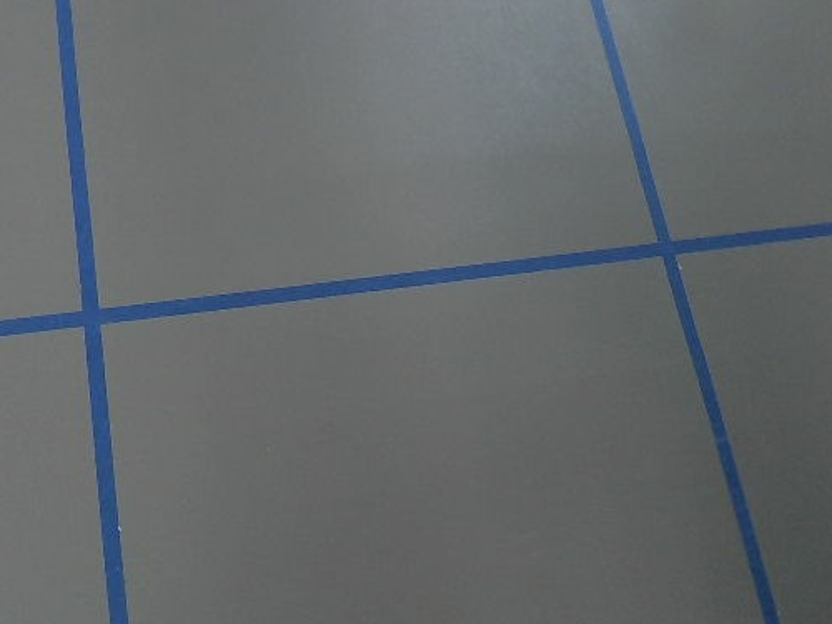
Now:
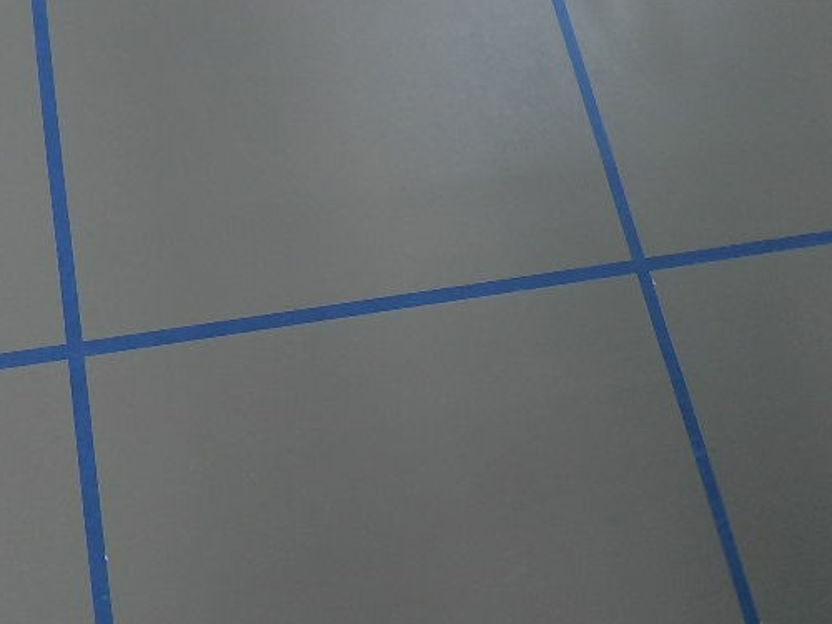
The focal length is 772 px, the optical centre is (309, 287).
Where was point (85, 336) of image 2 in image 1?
[102, 304]
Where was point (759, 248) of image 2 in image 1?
[787, 235]
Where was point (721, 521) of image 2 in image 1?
[741, 509]
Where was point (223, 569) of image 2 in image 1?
[238, 544]
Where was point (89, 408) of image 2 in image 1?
[104, 377]
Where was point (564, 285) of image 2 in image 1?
[589, 266]
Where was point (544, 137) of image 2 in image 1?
[573, 115]
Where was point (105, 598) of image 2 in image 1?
[118, 569]
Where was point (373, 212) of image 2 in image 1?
[397, 186]
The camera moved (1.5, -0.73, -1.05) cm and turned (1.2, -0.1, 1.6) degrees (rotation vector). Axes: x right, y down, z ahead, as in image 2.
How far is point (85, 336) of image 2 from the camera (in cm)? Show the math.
Match in image 1: (102, 304)
Lens distortion: small
Corrected for the turn = (102, 304) rotated by (-1.2, 0.1, -1.6) degrees = (104, 326)
Disparity in x = 104 - 85 = 19 px
Pixels from centre = 104 - 309 = -205 px
Depth = (focal length * move right - pixels from centre * move ahead) / disparity = (772 * 1.5 - (-205) * (-1.05)) / 19 = (1158 - 215.25) / 19 = 942.75 / 19 = 49.6 cm
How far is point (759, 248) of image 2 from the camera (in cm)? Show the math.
Match in image 1: (787, 235)
Lens distortion: small
Corrected for the turn = (787, 235) rotated by (-1.2, 0.1, -1.6) degrees = (787, 238)
Disparity in x = 787 - 759 = 28 px
Pixels from centre = 787 - 309 = 478 px
Depth = (focal length * move right - pixels from centre * move ahead) / disparity = (772 * 1.5 - 478 * (-1.05)) / 28 = (1158 - (-501.9)) / 28 = 1659.9 / 28 = 59.3 cm
